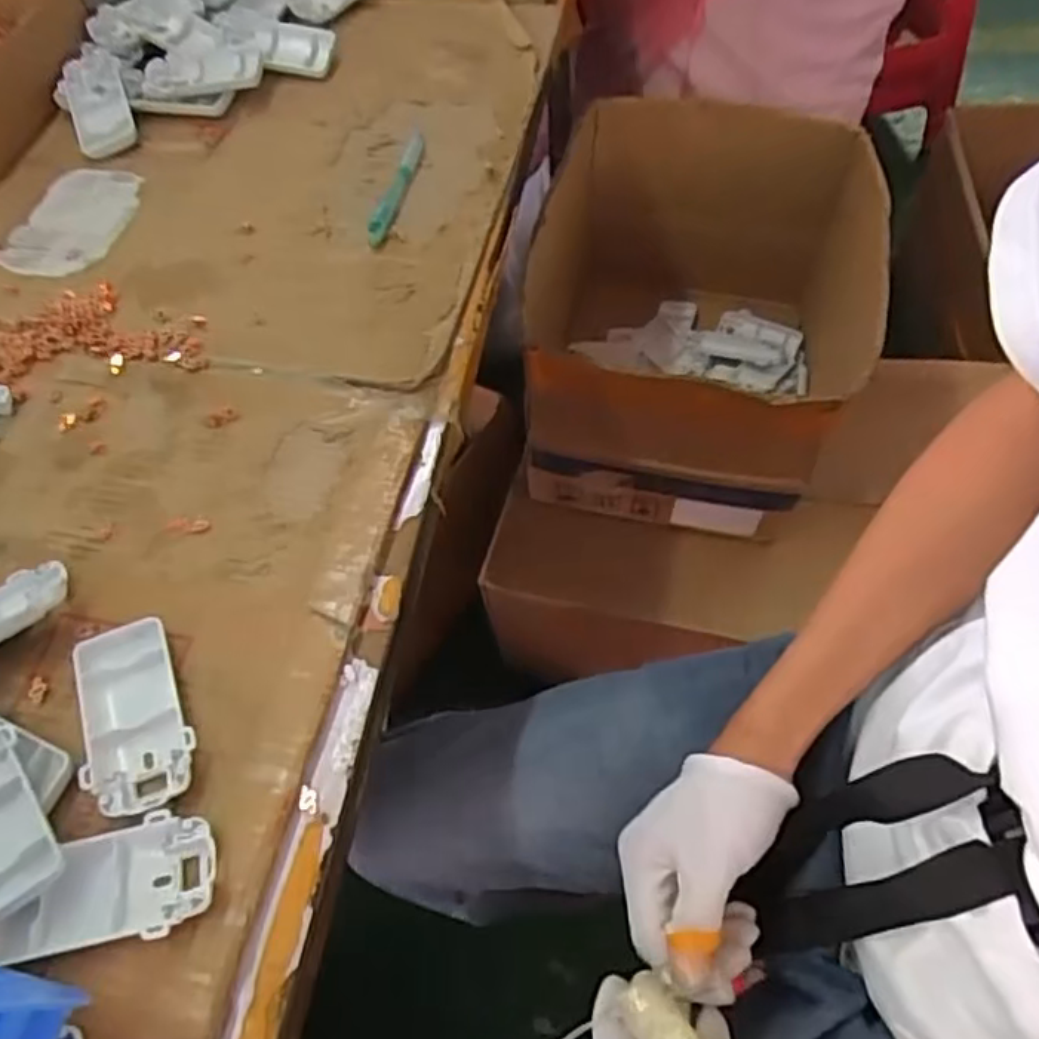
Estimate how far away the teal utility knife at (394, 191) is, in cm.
61.8
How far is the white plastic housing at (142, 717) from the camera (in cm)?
42.0
